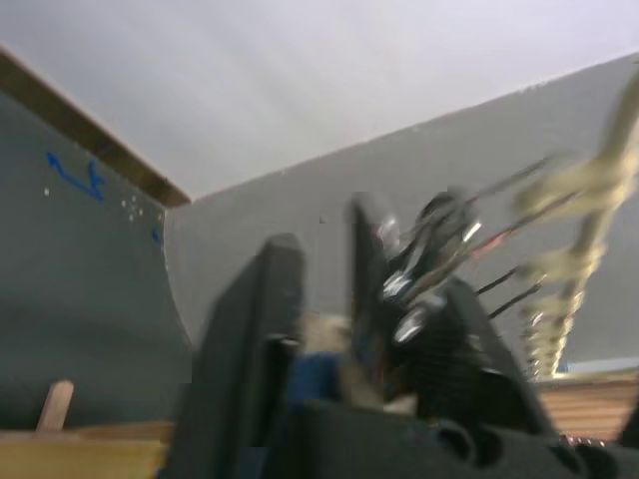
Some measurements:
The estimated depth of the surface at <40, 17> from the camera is 63.6 cm.
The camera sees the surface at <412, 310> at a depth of 8.0 cm.
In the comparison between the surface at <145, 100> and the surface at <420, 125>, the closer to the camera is the surface at <145, 100>.
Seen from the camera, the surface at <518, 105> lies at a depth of 79.0 cm.
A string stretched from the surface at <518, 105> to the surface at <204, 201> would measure 79.1 cm.
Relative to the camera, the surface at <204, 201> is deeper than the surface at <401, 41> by 32.2 cm.
